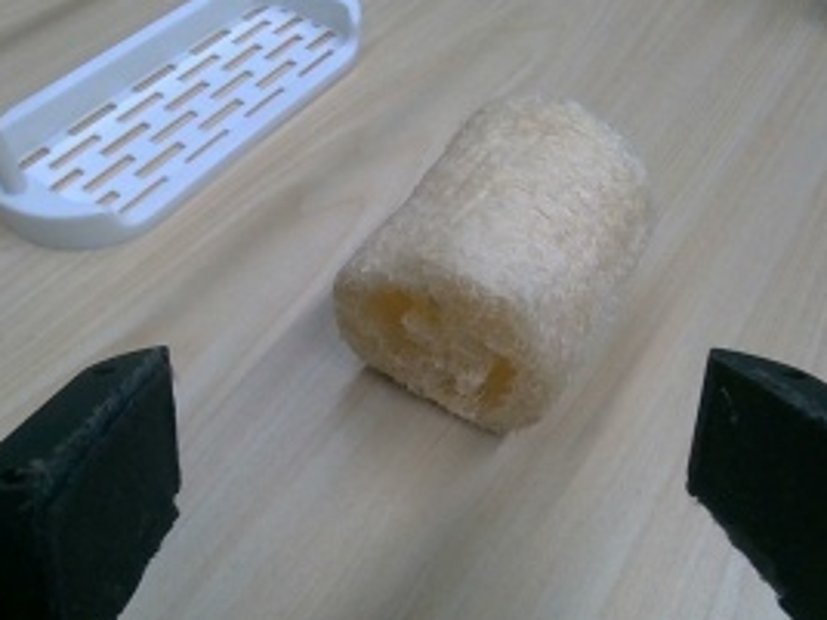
Q1. Does the loofah have to move farther from or closer to the camera to get to the rack at (x=171, y=103)?
A1. Farther.

Q2. To get to the rack at (x=171, y=103), must the loofah move right or left in the picture?
A2. Left.

Q3. Which way in the image, up or down, should the robot move the rack at (x=171, y=103) to put it at the loofah?
A3. Down.

Q4. Would the loofah be too wide to fit between fingers spread 80mm apart? Yes or no?
A4. No.

